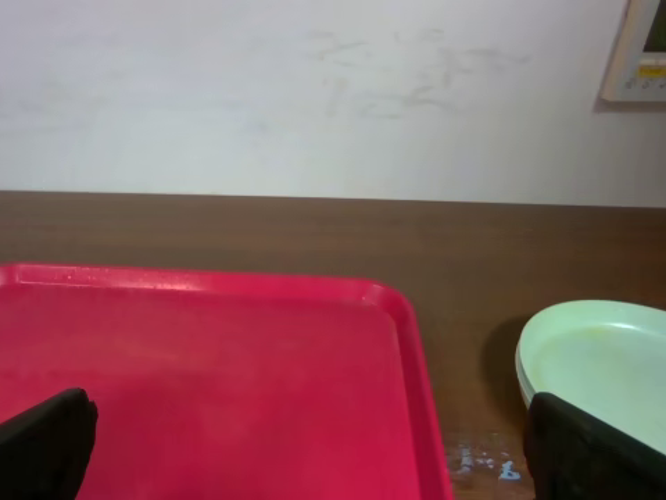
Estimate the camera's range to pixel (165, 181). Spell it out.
six hundred ten millimetres
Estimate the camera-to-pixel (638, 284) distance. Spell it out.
four hundred sixty-three millimetres
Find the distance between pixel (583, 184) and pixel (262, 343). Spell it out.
four hundred ninety-one millimetres
